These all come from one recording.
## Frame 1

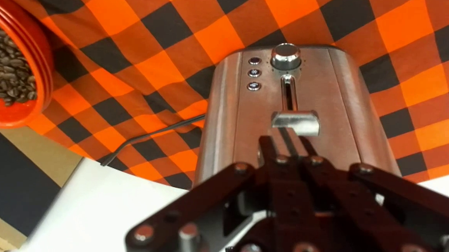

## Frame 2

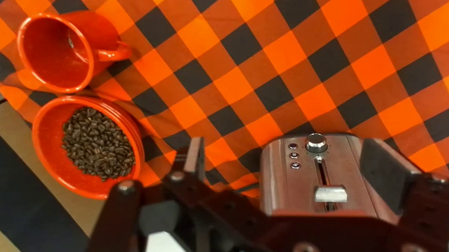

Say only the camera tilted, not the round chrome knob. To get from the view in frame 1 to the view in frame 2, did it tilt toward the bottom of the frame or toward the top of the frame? toward the top of the frame
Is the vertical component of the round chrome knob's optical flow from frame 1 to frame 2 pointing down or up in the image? down
